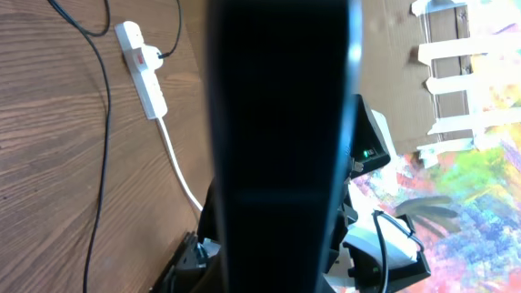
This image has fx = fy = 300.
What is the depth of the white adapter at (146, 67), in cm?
62.4
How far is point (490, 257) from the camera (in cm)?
112.4
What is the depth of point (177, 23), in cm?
91.3
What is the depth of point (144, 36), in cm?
70.1
